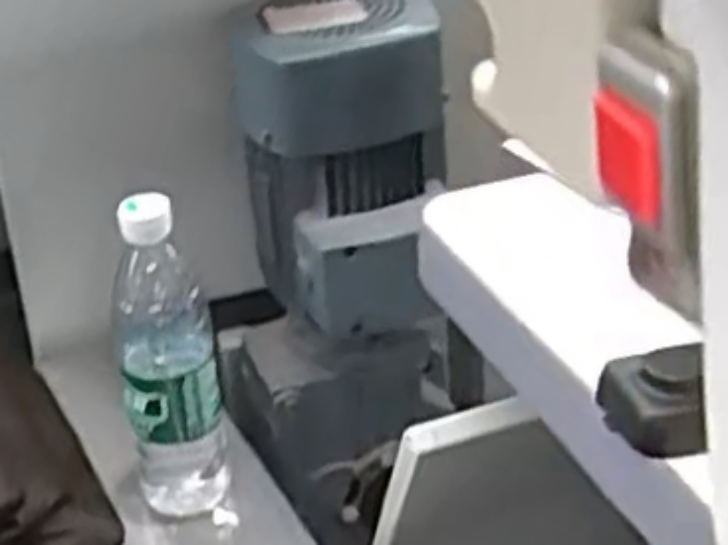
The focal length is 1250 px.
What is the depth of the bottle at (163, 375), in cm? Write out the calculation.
Edge pixels: (142, 191), (190, 518)
Physical size ≈ 22.1 cm
Apparent size = √((190 − 142)² + (518 − 191)²) = 331 px
Distance = focal length × physical size / apparent size = 1250 × 22.1 / 331 = 83.5 cm
